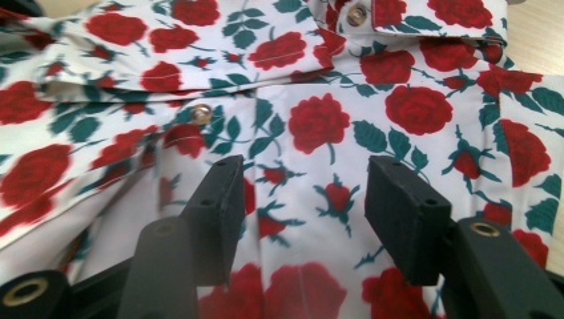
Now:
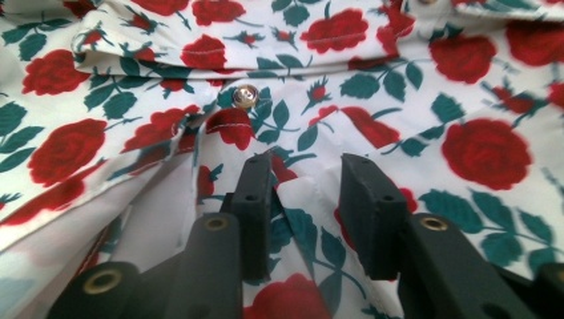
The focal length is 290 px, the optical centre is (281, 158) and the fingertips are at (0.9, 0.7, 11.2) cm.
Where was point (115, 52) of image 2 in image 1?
[77, 81]
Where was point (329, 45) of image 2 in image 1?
[273, 63]
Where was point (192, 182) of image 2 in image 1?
[152, 192]
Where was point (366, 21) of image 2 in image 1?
[304, 42]
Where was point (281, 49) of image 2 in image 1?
[231, 69]
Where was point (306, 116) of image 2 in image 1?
[256, 127]
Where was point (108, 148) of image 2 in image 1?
[74, 168]
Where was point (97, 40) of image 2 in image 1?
[59, 71]
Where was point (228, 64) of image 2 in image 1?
[184, 86]
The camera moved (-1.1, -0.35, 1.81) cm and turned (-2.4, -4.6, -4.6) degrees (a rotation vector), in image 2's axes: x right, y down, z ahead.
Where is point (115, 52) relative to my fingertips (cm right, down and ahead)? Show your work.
In image 1: (77, 81)
Lens distortion: small
With the camera's turn undone = (77, 81) rotated by (2.4, 4.6, 4.6) degrees = (115, 57)
Parallax in y = 57 - 52 = 5 px, too small to triangulate
Depth: about 13.4 cm
Right of the camera: about -7.8 cm
Down from the camera: about -5.0 cm
From the fingertips = (right, down, depth) - fingertips = (-7.8, -5.0, 13.4) - (0.9, 0.7, 11.2) = (-8.7, -5.7, 2.2) cm
Between the fingers? no
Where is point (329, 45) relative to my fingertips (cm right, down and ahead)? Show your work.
In image 1: (273, 63)
Lens distortion: small
With the camera's turn undone = (273, 63) rotated by (2.4, 4.6, 4.6) degrees = (305, 50)
Parallax in x = 305 - 329 = -24 px
Pixels from centre = 305 - 281 = 24 px
Depth = (focal length * move right - pixels from centre * move ahead) / parallax = (290 * (-1.1) - 24 * 1.81) / (-24) = (-319 - 43.44) / (-24) = -362.44 / (-24) = 15.1 cm
Right of the camera = (x - centre x) * depth / focal length = (329 - 281) * 15.1 / 290 = 2.5 cm
Down from the camera = (y - centre y) * depth / focal length = (45 - 158) * 15.1 / 290 = -5.9 cm
From the fingertips = (right, down, depth) - fingertips = (2.5, -5.9, 15.1) - (0.9, 0.7, 11.2) = (1.6, -6.6, 3.9) cm
Between the fingers? no
